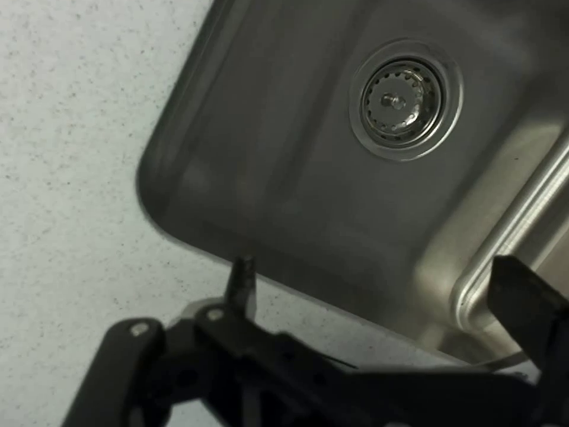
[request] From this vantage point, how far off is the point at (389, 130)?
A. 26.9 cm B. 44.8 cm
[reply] B
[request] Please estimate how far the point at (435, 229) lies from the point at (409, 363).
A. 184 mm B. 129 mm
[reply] A
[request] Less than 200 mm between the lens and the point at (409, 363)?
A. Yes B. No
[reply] B
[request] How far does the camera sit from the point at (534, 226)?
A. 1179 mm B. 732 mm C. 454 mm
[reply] C
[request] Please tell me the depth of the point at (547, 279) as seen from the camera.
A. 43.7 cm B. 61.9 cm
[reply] A
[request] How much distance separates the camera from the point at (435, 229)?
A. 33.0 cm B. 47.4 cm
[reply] B
